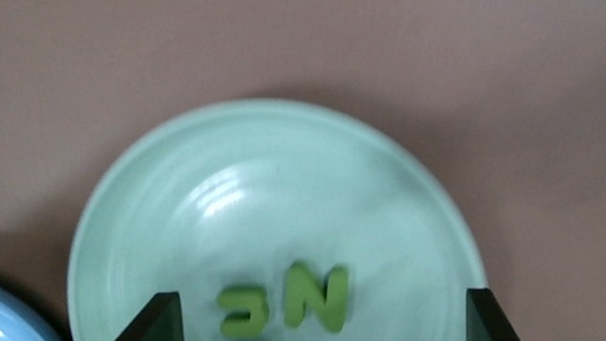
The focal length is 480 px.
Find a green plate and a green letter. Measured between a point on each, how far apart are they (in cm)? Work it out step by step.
Green plate: pixel (242, 195), depth ≈ 23.8 cm
Green letter: pixel (306, 292), depth ≈ 23.8 cm
Gap in the image plane ≈ 5.8 cm
Depth gap = 23.8 − 23.8 = 0.0 cm
Distance = √(gap in the image plane² + depth gap²) = √(5.8² + 0.0²) = 5.8 cm
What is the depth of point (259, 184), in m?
0.236
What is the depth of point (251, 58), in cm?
23.8
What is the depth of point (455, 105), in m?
0.230
